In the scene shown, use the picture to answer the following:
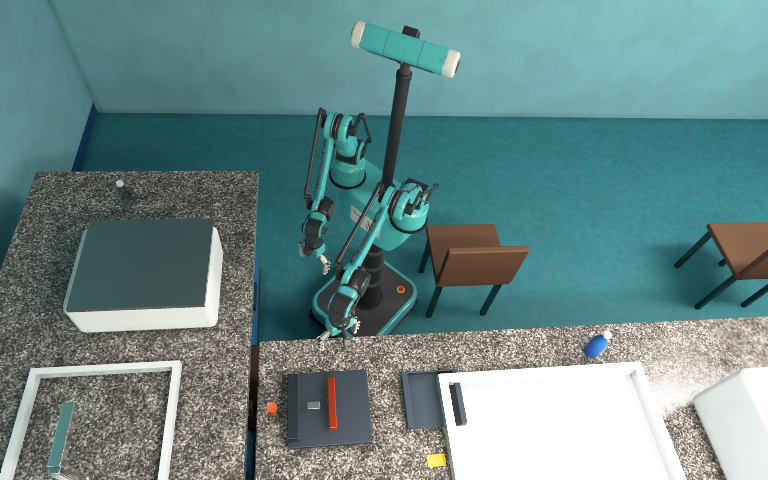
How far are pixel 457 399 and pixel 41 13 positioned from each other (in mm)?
3393

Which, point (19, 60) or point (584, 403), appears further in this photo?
point (19, 60)

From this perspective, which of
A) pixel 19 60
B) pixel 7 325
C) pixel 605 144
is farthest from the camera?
pixel 605 144

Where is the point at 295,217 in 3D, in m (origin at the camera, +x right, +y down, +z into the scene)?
(-0.629, -0.160, 3.741)

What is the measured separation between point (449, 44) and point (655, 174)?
2041 mm

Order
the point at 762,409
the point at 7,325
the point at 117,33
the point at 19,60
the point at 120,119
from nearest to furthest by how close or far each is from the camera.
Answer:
1. the point at 762,409
2. the point at 7,325
3. the point at 19,60
4. the point at 117,33
5. the point at 120,119

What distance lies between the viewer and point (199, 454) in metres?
1.952

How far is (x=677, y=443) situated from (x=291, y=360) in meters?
1.620

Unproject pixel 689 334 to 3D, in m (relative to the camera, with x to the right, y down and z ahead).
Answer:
(1.427, 0.441, 2.458)

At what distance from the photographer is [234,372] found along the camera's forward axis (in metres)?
2.142

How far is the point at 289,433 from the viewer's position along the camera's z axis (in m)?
1.946

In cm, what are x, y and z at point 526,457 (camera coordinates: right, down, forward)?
(55.7, 85.0, 205.7)

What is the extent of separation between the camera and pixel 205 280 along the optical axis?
2.100m

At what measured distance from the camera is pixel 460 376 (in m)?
2.164

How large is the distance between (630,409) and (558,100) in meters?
3.023

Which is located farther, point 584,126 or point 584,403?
point 584,126

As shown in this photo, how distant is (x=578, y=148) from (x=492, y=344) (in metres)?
2.738

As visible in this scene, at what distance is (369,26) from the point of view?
1727 mm

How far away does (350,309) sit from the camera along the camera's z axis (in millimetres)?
1622

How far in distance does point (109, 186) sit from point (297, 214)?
136.8 centimetres

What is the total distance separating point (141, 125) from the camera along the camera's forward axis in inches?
161.29

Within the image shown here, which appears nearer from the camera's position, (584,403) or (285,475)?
(285,475)

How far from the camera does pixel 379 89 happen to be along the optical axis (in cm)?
422.1
